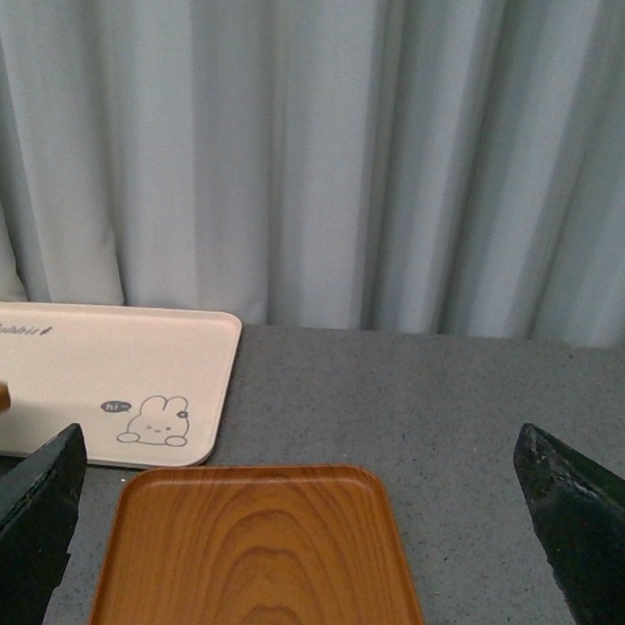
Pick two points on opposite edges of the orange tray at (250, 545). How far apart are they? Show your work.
Physical span ≈ 22.4 cm
Edges: (109, 546), (400, 546)
Span in the image = 400 - 109 = 291 px
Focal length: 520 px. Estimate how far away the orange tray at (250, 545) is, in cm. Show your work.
Depth = focal length · physical span / span in the image = 520 · 22.4 / 291 = 40.0 cm
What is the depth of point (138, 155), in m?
0.598
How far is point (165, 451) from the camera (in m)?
0.494
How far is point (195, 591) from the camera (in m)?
0.373
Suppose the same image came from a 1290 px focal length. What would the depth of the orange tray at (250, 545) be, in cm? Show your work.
Depth = focal length · physical span / span in the image = 1290 · 22.4 / 291 = 99.3 cm
